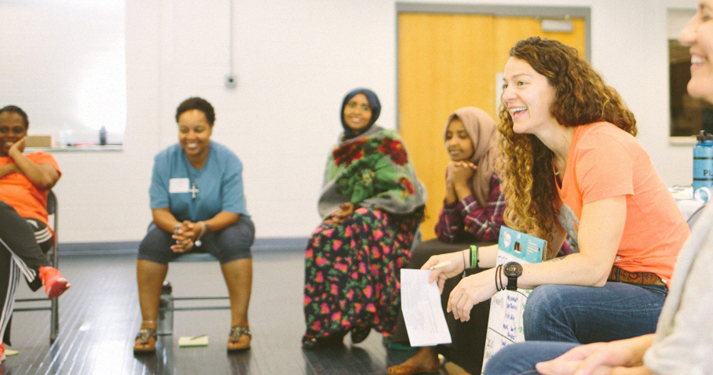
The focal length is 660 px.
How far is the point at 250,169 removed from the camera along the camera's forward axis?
6.02 metres

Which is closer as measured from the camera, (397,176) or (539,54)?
(539,54)

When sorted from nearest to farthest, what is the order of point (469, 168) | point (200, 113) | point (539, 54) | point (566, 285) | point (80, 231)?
point (566, 285) → point (539, 54) → point (469, 168) → point (200, 113) → point (80, 231)

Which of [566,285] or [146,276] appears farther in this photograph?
[146,276]

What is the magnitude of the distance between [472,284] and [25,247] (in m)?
2.25

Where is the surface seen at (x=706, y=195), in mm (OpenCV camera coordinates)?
(1235, 29, 2293)

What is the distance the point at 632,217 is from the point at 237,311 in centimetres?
202

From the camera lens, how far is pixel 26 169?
3.12 m

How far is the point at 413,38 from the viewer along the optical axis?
6141mm

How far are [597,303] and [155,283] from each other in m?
2.19

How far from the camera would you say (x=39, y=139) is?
562 centimetres

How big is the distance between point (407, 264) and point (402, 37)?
3.64 m

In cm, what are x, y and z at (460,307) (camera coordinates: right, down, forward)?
(21, 24, 134)

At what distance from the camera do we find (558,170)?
5.29 feet

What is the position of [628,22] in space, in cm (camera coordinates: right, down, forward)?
(270, -164, 646)

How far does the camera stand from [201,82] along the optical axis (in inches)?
232

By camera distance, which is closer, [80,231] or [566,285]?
[566,285]

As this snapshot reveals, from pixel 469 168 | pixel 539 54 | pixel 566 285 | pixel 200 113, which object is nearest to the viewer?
pixel 566 285

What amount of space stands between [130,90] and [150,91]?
16 centimetres

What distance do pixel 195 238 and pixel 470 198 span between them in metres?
1.27

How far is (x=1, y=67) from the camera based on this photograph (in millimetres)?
5715

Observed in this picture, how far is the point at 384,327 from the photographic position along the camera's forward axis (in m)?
2.94

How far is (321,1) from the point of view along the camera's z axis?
602cm
